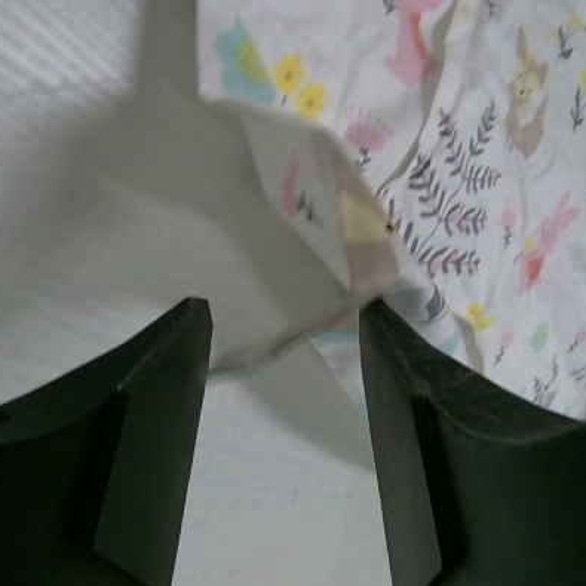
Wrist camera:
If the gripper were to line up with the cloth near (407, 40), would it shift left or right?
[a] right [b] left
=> a
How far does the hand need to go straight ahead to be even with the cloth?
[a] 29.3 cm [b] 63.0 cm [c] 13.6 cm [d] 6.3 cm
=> c
